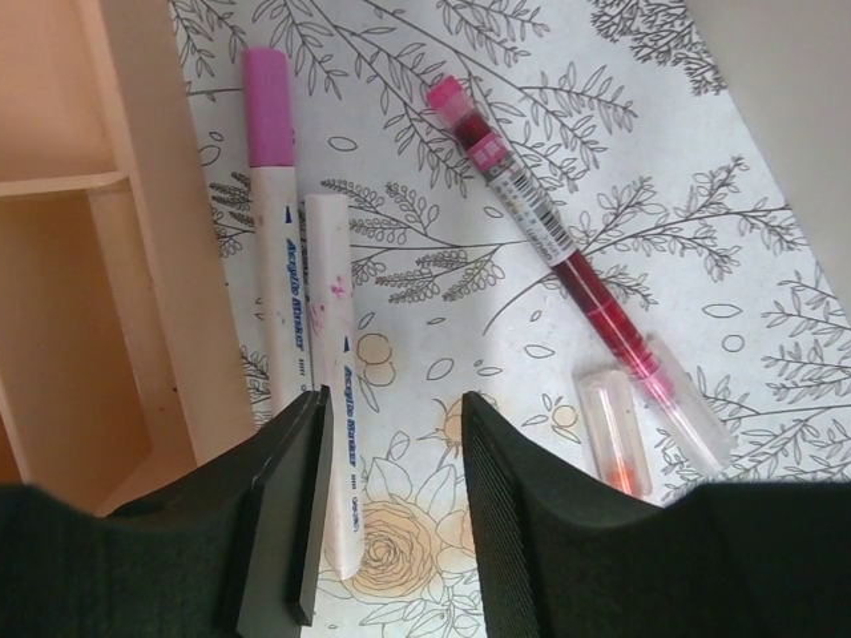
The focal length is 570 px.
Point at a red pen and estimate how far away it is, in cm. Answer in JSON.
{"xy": [706, 444], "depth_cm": 17.3}
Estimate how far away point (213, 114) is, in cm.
16.1
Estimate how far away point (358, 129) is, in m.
0.161
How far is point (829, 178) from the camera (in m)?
0.158
